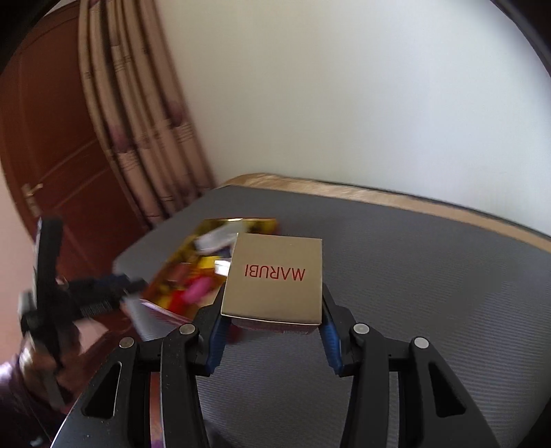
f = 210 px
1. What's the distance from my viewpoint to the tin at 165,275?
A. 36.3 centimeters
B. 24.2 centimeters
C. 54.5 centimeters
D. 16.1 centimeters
A
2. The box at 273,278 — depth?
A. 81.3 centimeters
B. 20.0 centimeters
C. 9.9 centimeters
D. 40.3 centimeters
C
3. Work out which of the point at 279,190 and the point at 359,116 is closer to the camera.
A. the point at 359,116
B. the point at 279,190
A
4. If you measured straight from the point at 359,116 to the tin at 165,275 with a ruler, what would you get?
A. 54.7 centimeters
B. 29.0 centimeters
A
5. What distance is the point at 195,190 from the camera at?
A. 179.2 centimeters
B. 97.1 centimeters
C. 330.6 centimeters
B
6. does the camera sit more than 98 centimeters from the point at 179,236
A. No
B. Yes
A
